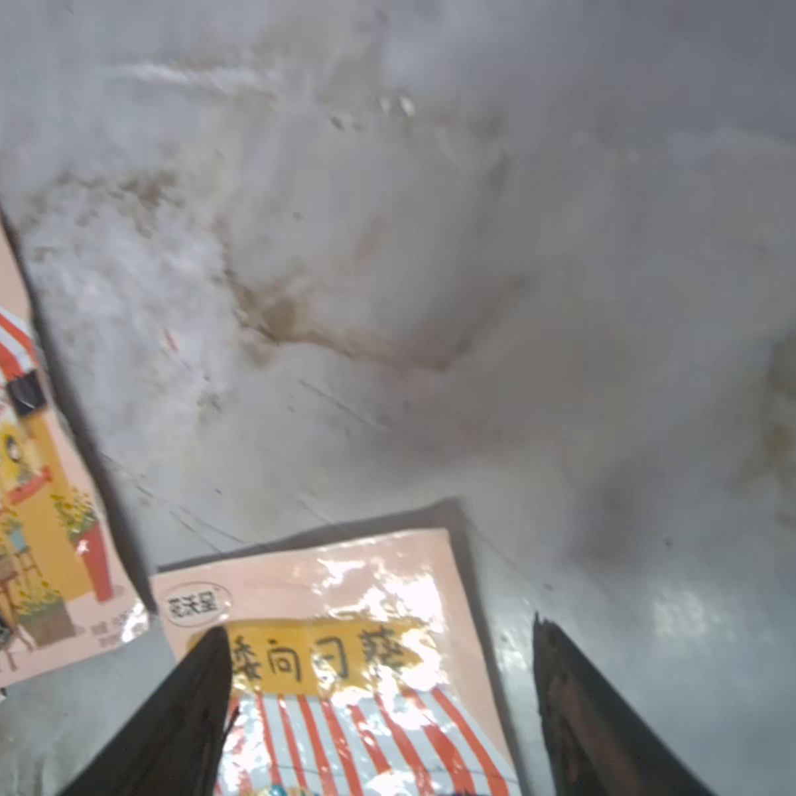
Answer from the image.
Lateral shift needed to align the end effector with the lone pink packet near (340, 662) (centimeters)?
left 1.4 cm
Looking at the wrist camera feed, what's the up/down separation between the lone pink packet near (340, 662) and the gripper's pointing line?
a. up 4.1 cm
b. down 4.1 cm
b
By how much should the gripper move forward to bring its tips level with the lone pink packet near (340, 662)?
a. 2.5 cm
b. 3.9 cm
a
